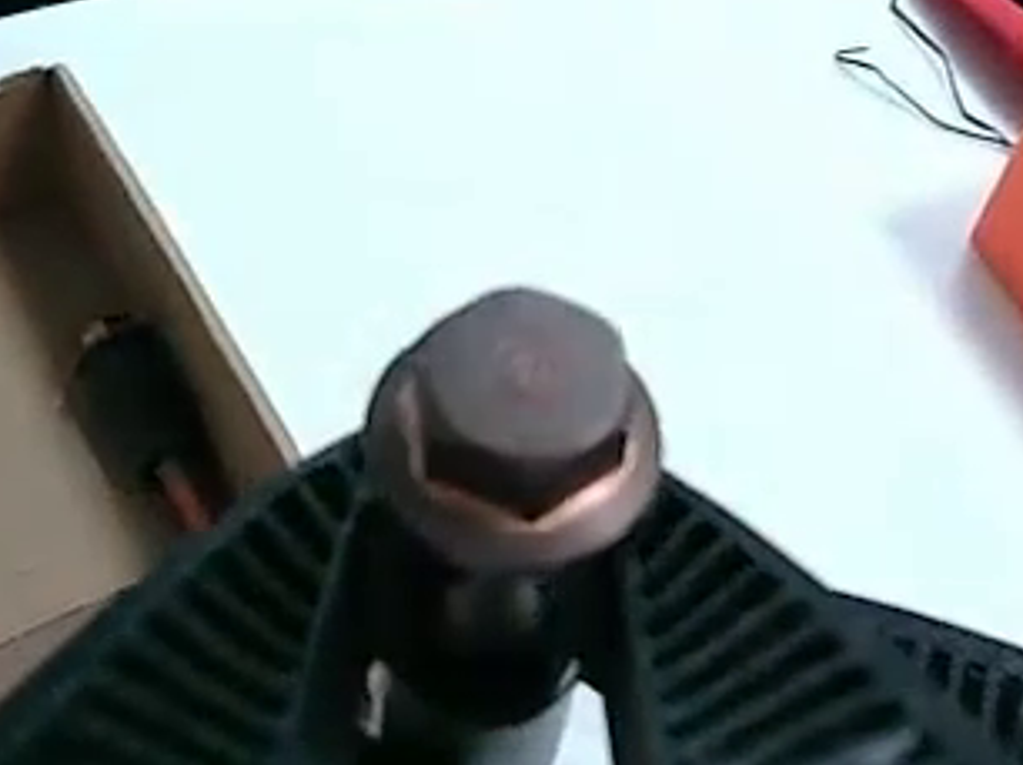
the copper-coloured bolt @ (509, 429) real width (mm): 22
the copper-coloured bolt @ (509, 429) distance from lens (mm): 114
